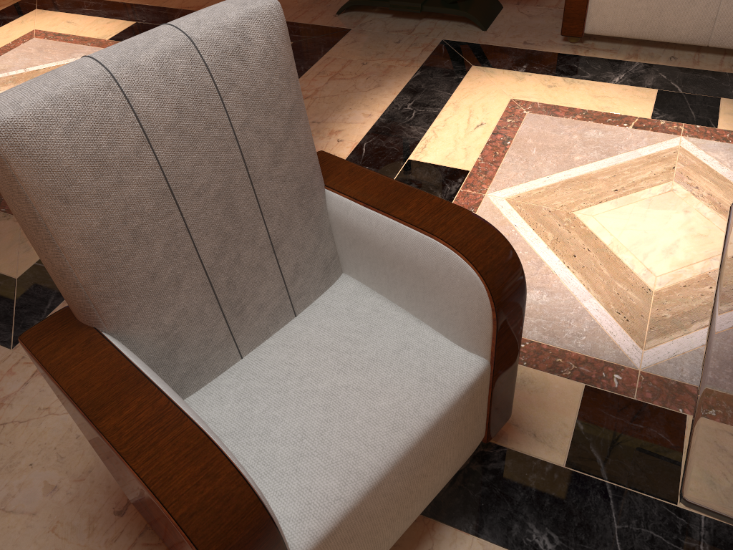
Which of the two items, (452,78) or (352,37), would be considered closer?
(452,78)

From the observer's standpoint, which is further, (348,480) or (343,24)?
(343,24)

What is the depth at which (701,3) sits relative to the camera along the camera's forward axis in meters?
2.65

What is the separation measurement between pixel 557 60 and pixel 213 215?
227cm

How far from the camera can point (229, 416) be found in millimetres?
1170

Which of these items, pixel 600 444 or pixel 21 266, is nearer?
pixel 600 444

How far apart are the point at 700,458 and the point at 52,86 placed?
1084mm

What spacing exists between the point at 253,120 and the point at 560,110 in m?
1.80

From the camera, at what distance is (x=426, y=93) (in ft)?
9.09

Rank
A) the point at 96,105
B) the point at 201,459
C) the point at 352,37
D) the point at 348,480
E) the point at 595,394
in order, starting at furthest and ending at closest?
the point at 352,37
the point at 595,394
the point at 348,480
the point at 96,105
the point at 201,459

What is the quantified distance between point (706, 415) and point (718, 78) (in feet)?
7.18

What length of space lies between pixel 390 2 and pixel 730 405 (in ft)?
9.23

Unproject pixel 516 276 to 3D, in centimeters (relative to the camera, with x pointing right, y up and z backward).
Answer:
(28, -5, -118)

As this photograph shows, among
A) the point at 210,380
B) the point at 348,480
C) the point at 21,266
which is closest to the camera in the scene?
the point at 348,480

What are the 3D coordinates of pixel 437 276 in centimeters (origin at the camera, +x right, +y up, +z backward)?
(13, -5, -120)

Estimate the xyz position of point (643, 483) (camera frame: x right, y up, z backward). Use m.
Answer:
(0.61, -0.52, -1.40)

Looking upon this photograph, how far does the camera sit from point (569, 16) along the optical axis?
9.55ft

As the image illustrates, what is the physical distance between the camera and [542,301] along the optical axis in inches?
71.8

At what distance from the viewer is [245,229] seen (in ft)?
3.87

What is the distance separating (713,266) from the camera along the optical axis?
1.88 metres

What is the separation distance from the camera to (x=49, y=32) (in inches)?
143

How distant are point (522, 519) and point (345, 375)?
1.75 feet

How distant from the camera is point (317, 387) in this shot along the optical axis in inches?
46.8
